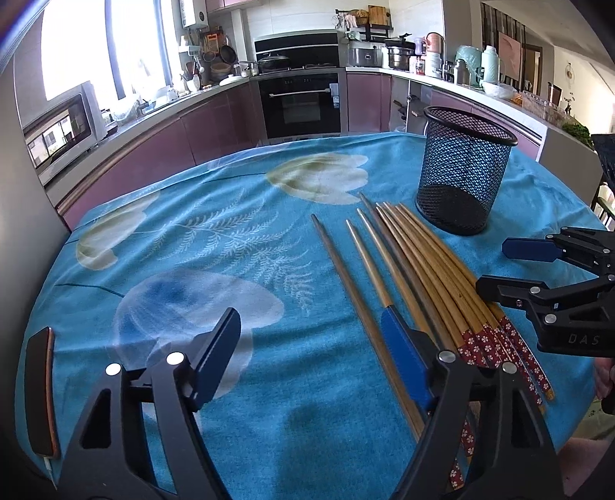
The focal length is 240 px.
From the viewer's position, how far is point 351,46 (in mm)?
1833

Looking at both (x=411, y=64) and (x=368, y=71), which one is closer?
(x=411, y=64)

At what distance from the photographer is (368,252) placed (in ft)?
0.588

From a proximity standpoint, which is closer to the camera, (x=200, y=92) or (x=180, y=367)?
(x=180, y=367)

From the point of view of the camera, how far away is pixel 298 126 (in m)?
2.148

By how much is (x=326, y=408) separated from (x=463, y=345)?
89 millimetres

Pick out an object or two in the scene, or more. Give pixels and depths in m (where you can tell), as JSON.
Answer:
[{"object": "chopsticks", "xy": [407, 269], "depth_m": 0.161}, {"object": "mesh cup", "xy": [463, 169]}, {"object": "phone", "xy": [39, 390]}, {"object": "bench", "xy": [161, 246], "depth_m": 0.205}]

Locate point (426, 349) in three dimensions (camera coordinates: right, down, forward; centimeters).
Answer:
(4.4, 3.8, 7.6)

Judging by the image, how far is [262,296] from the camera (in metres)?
0.160

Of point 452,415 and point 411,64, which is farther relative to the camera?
point 411,64

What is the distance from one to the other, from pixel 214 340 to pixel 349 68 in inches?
92.92

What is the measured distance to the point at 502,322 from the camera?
117 mm

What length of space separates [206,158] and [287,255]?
1.172 meters

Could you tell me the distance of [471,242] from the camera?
17.6cm

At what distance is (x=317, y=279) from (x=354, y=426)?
4.01 inches

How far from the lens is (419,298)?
14.4cm

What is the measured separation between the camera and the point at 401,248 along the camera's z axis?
0.585 ft

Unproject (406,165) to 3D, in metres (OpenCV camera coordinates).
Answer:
(0.127, -0.108, 0.279)
